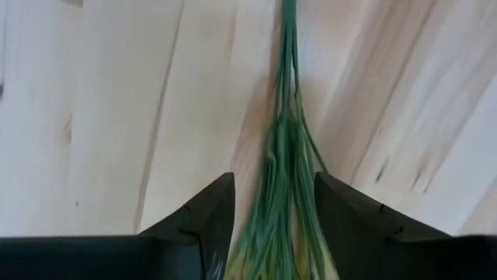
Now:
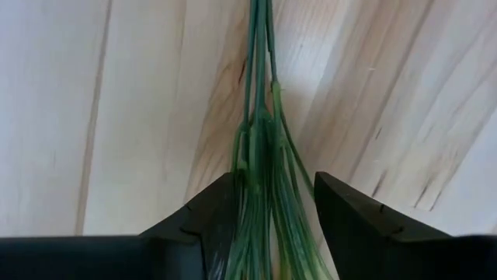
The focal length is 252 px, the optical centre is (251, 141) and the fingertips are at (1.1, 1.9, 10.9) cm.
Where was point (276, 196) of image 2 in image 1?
[297, 182]
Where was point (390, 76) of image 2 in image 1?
[390, 85]
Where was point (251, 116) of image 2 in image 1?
[279, 117]
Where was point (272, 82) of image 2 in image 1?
[296, 91]
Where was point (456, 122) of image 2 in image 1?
[443, 121]
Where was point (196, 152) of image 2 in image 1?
[235, 147]
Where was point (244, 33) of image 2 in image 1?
[276, 56]
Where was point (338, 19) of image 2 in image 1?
[349, 43]
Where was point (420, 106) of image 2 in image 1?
[414, 108]
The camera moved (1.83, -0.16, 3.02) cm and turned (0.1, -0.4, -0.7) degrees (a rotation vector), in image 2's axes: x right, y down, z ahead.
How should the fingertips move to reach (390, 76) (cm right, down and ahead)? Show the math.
Match in image 1: (390, 85)
Lens distortion: small
With the camera's turn undone = (390, 85) rotated by (-0.1, 0.4, 0.7) degrees = (393, 87)
Disparity in y = 87 - 76 = 11 px
Pixels from centre = 87 - 141 = -54 px
Depth = (focal length * move down - pixels from centre * move ahead) / disparity = (252 * (-0.16) - (-54) * 3.02) / 11 = (-40.32 - (-163.08)) / 11 = 122.76 / 11 = 11.2 cm
Right of the camera = (x - centre x) * depth / focal length = (390 - 251) * 11.2 / 252 = 6.2 cm
Down from the camera = (y - centre y) * depth / focal length = (76 - 141) * 11.2 / 252 = -2.9 cm
From the fingertips = (right, down, depth) - fingertips = (6.2, -2.9, 11.2) - (1.1, 1.9, 10.9) = (5.1, -4.8, 0.3) cm
If I closed now, would that point be between the fingertips? no
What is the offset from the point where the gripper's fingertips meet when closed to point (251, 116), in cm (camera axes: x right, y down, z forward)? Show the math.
Match in image 1: (279, 117)
Lens distortion: small
With the camera's turn undone = (279, 117) rotated by (-0.1, 0.4, 0.7) degrees = (281, 118)
Disparity in x = 281 - 251 = 30 px
Pixels from centre = 281 - 251 = 30 px
Depth = (focal length * move right - pixels from centre * move ahead) / disparity = (252 * 1.83 - 30 * 3.02) / 30 = (461.16 - 90.6) / 30 = 370.56 / 30 = 12.4 cm
Right of the camera = (x - centre x) * depth / focal length = (251 - 251) * 12.4 / 252 = 0.0 cm
Down from the camera = (y - centre y) * depth / focal length = (116 - 141) * 12.4 / 252 = -1.2 cm
From the fingertips = (right, down, depth) - fingertips = (0.0, -1.2, 12.4) - (1.1, 1.9, 10.9) = (-1.1, -3.1, 1.5) cm
If I closed now, would that point be between the fingertips? no
